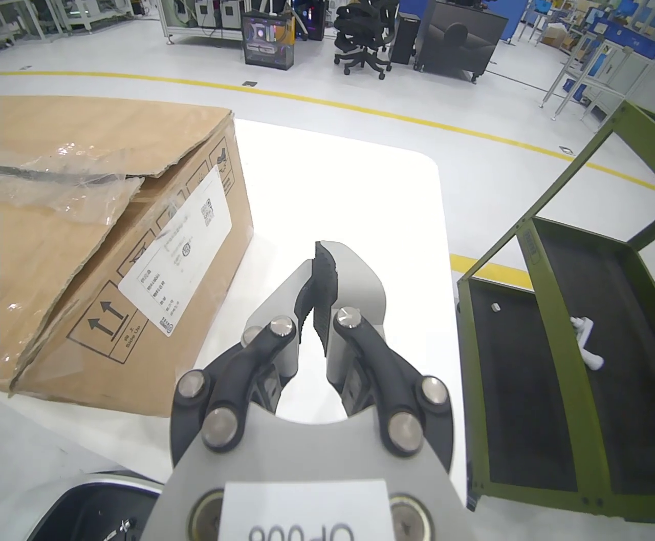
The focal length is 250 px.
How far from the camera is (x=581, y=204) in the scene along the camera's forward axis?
156.3 cm

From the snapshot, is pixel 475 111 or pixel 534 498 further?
pixel 475 111

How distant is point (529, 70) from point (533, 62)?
0.65 meters

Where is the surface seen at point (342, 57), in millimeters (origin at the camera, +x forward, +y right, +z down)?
(2533, 242, -2176)

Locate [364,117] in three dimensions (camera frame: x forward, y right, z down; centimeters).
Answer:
(196.8, 35.7, -117.1)

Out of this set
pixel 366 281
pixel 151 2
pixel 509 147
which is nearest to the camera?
pixel 366 281

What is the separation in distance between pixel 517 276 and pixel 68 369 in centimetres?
149.6

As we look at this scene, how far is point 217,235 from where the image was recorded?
246 mm

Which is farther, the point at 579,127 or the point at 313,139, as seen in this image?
the point at 579,127

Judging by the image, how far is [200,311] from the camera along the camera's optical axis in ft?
0.79

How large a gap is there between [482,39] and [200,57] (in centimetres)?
303.6

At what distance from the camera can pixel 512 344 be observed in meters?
0.80

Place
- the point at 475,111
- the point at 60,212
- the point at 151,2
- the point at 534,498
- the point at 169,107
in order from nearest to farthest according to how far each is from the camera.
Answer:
the point at 60,212, the point at 169,107, the point at 534,498, the point at 475,111, the point at 151,2

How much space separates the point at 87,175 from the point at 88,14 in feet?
17.26

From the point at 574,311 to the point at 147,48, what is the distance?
4115mm

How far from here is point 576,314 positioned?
531mm

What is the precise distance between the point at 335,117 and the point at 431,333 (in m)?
2.04

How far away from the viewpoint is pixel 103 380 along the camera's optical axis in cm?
13.9

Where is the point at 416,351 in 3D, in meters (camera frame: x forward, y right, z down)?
(0.272, 0.108, 0.102)

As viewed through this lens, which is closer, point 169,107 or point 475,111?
point 169,107

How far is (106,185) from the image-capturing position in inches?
5.79

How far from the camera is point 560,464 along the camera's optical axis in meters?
0.58

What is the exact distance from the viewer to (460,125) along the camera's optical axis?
207.1cm
